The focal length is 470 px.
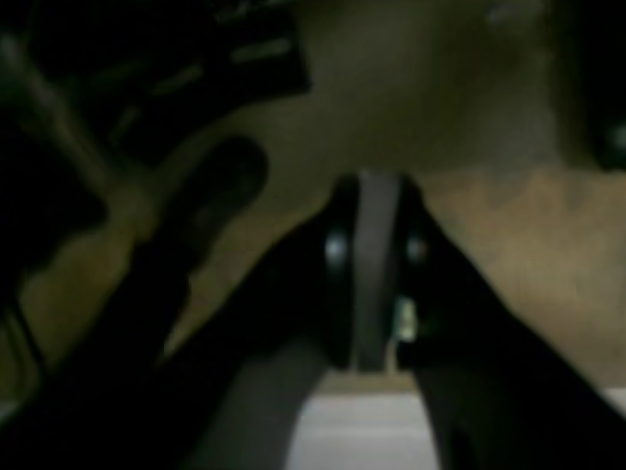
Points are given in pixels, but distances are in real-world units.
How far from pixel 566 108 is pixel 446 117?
0.065 meters

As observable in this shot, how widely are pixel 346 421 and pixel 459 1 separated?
0.359 meters

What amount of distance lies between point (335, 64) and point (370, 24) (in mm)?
29

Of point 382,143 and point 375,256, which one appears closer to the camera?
point 375,256

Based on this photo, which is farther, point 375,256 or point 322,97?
point 322,97

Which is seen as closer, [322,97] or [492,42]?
[492,42]

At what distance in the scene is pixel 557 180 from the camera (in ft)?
0.874

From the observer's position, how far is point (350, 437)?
0.423m

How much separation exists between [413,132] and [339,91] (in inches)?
1.94

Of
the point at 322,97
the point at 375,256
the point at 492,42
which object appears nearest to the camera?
the point at 375,256

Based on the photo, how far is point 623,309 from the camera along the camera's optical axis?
1.020 feet

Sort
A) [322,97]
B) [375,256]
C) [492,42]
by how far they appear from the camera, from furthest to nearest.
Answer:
[322,97] > [492,42] > [375,256]

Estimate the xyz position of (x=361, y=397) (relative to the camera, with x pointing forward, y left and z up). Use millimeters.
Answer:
(443, -48, -155)

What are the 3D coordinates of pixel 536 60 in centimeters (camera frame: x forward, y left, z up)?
(23.1, -11.6, 9.1)

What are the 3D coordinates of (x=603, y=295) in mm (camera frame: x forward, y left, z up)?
(307, -205, -43)

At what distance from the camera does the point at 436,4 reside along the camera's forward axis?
22.8 centimetres

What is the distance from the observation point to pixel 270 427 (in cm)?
7.8

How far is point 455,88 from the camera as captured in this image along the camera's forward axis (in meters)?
0.250

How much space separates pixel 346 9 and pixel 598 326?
0.281 metres

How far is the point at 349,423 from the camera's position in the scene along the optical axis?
43.1 centimetres

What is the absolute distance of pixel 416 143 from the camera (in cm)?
27.5

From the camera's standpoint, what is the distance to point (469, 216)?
0.971ft

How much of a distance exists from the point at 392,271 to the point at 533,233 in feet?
0.774
